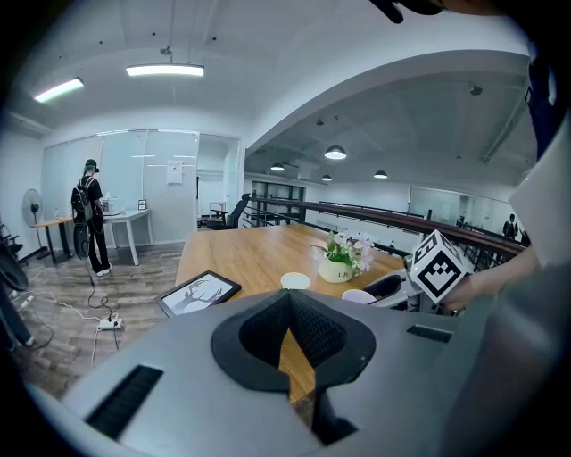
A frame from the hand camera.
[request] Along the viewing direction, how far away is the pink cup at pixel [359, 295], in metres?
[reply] Its depth is about 0.267 metres.
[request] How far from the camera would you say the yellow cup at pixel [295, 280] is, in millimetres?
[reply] Maybe 349 millimetres.
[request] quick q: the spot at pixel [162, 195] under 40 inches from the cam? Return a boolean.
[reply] false
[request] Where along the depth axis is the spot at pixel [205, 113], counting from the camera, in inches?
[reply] 85.2 inches or so.
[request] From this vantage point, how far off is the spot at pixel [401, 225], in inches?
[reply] 27.2 inches or so.
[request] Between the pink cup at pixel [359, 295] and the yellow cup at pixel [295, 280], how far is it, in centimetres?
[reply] I'd say 16.4 centimetres.
